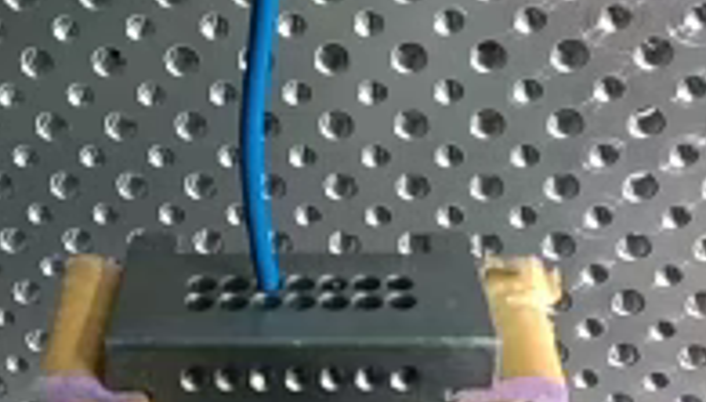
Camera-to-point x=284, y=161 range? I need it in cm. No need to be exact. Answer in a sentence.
The camera is 30 centimetres from point x=284, y=161.
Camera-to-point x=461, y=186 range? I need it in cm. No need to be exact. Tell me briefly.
Estimated at 30 centimetres.
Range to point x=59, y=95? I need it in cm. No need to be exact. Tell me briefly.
Looks like 29 centimetres.
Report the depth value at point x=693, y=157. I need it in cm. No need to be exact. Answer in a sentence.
The depth is 29 centimetres.
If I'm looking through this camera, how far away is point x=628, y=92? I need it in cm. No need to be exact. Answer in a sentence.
That's 28 centimetres.
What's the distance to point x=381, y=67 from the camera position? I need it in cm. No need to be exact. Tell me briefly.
28 centimetres.
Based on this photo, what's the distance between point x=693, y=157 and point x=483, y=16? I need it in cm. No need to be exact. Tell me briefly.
About 7 centimetres, straight-line.
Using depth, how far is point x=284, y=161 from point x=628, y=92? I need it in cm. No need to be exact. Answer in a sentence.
They're about 9 centimetres apart.
